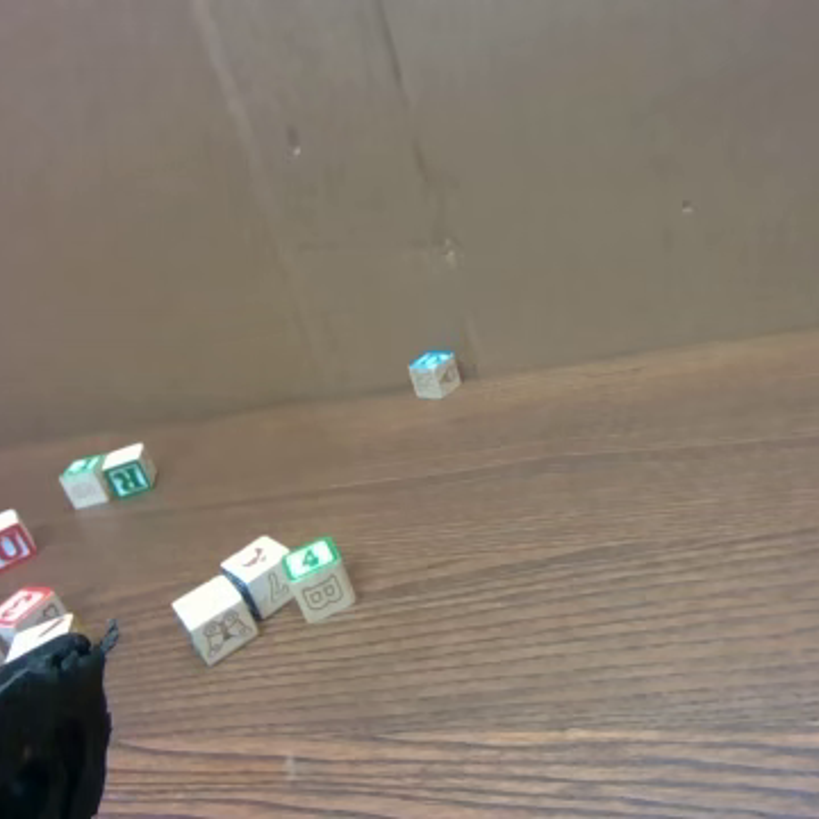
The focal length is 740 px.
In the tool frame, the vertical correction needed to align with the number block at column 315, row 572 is 0.173 m down.
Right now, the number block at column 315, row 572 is 0.320 m from the gripper tips.
